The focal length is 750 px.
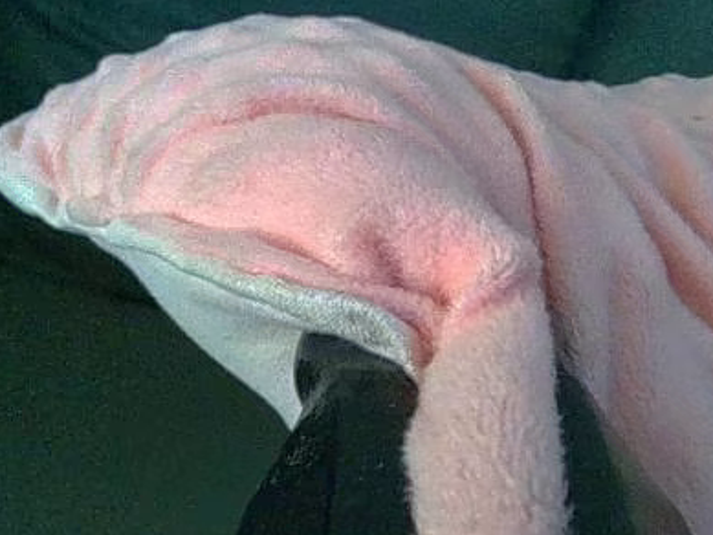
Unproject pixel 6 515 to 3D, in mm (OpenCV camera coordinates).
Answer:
(-190, 135, 406)

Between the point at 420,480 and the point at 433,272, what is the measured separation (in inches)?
1.04

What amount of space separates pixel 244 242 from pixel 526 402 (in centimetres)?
4.5

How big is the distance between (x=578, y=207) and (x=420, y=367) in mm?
53

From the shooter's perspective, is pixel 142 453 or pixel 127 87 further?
pixel 142 453

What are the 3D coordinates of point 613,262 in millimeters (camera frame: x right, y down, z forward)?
(38, -1, 110)

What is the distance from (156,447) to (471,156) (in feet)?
1.328

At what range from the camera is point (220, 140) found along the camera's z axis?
0.378 feet

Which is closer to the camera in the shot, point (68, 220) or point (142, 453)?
point (68, 220)

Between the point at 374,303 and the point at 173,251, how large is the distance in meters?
0.035

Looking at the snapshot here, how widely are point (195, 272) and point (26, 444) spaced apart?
15.88 inches

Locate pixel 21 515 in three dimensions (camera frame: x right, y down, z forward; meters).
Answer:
(-0.183, 0.136, 0.407)

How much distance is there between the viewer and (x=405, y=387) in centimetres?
7.2

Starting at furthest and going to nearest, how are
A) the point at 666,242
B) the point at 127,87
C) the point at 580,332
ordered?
the point at 127,87 > the point at 666,242 > the point at 580,332

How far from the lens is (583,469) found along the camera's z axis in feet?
0.203

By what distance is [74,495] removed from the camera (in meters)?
0.424

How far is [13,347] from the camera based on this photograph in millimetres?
519

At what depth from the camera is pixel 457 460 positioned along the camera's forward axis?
0.062 m

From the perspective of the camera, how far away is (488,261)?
0.078 m

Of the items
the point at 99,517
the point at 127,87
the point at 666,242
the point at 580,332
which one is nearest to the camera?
the point at 580,332

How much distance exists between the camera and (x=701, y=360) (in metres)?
0.101

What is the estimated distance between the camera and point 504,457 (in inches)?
2.44

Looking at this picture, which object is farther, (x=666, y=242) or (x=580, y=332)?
(x=666, y=242)
